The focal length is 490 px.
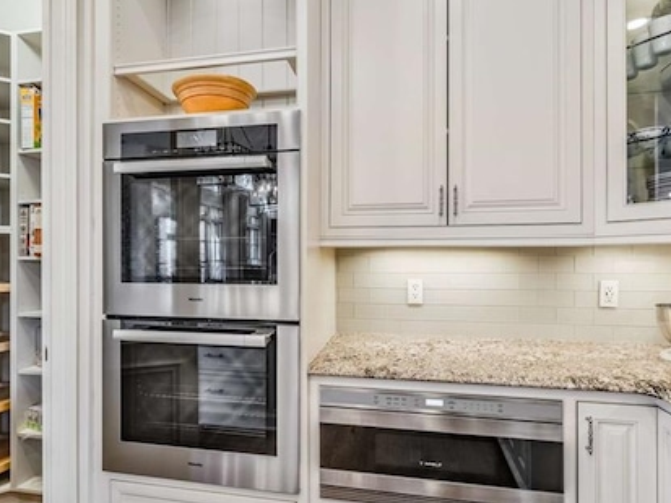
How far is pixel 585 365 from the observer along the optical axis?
5.38ft

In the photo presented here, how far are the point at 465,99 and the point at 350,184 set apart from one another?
19.9 inches

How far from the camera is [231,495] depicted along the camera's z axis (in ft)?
5.42

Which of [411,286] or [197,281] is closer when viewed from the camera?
[197,281]

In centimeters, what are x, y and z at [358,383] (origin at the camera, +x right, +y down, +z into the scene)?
(7, 43, 159)

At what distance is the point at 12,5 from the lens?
2573mm

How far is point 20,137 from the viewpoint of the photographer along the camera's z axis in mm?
2202

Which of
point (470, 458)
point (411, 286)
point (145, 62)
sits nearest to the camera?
point (470, 458)

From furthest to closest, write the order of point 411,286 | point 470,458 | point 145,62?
point 411,286 > point 145,62 > point 470,458

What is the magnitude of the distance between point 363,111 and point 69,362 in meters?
1.40

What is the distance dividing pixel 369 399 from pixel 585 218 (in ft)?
3.17

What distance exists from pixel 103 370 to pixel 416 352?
114 cm

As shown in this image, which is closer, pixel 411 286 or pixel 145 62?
pixel 145 62

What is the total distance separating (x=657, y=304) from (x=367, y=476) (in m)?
1.22

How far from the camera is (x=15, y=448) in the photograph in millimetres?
2267

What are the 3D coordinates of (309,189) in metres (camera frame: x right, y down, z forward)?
(-0.09, -0.21, 1.68)

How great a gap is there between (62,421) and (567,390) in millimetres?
1681

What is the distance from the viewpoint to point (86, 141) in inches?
68.2

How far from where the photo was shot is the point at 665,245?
6.46ft

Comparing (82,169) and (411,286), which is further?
(411,286)

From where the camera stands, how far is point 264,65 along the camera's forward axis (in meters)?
2.06

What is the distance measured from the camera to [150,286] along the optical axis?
5.56 feet

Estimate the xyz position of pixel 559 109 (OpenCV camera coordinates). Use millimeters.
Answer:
(767, -488, 1742)
